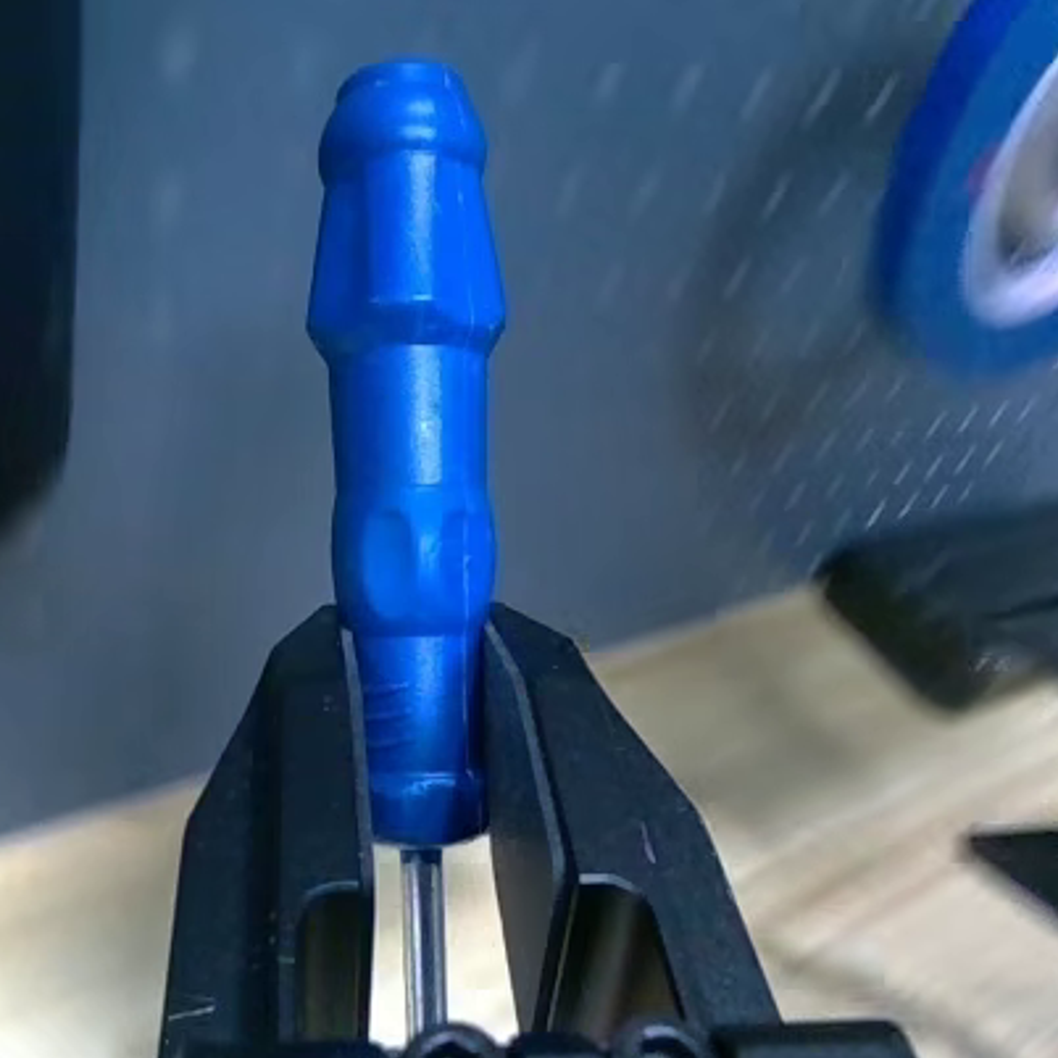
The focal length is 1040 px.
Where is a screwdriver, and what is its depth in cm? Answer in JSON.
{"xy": [406, 296], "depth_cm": 11.1}
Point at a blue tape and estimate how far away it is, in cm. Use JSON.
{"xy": [1019, 19], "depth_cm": 18.8}
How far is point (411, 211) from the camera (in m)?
0.113
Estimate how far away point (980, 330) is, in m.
0.247
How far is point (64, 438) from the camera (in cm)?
21.5
